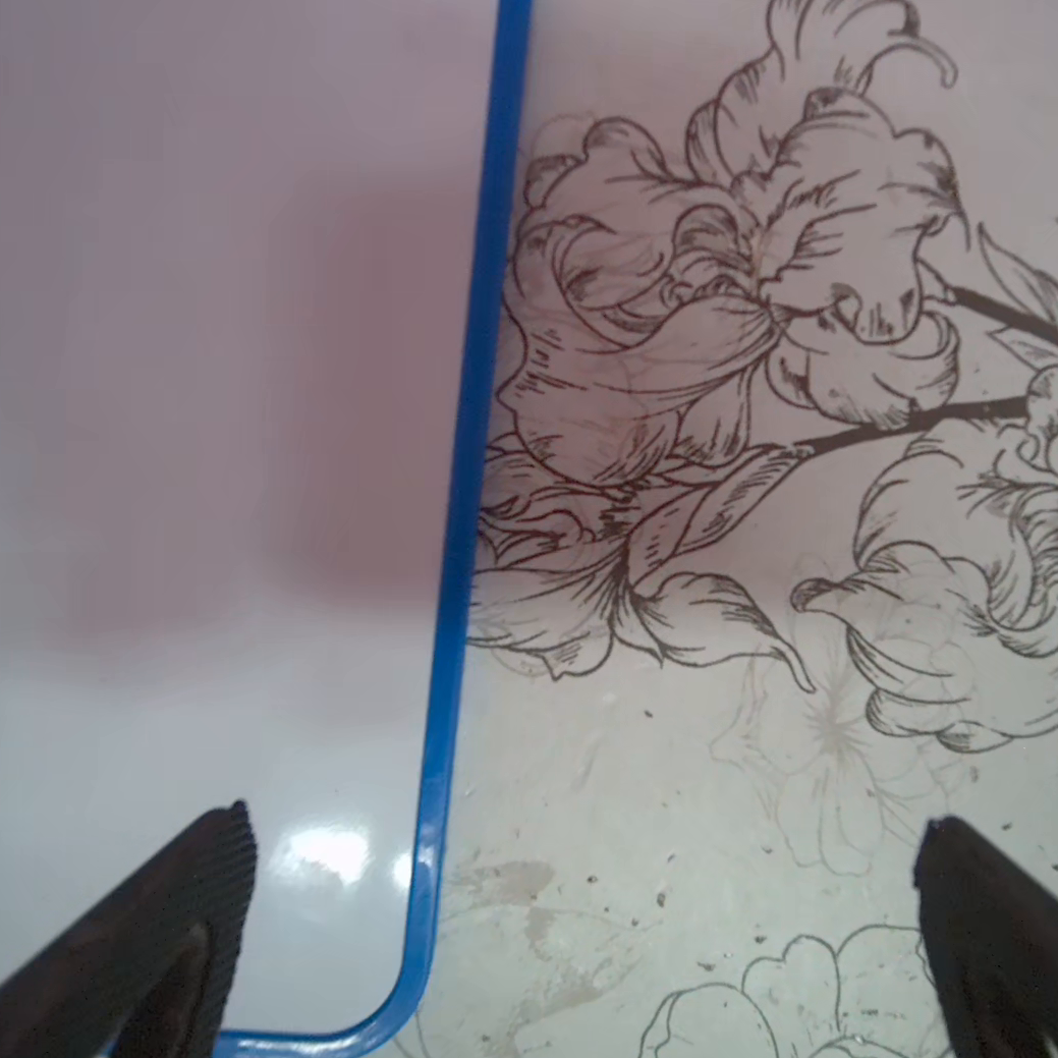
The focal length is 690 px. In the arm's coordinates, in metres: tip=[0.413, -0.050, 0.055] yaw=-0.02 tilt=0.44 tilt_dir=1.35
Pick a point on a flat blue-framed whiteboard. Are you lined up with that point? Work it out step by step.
Flat blue-framed whiteboard: at (46, 398)
Spot straight below the gripper: (568, 728)
Gap right in the picture ≈ -0.093 m
Gap up in the picture ≈ 0.060 m
Picture right, in the arm's axes = (cos(yaw), sin(yaw)) = (cos(-0.02), sin(-0.02)) = (1.000, -0.020)
Picture up, in the arm's axes = (-sin(yaw), cos(yaw)) = (0.020, 1.000)
Move = gap right × picture right + gap up × picture up = -0.093 × (1.000, -0.020) + 0.060 × (0.020, 1.000) = (-0.092, 0.062) m
Goal = tip + move = (0.413, -0.050) + (-0.092, 0.062) = (0.321, 0.012) m
Length of the move = √((-0.092)² + 0.062²) = 0.111 m
Lined up (within 0.02 m)? 0.111 ≥ 0.02, so no
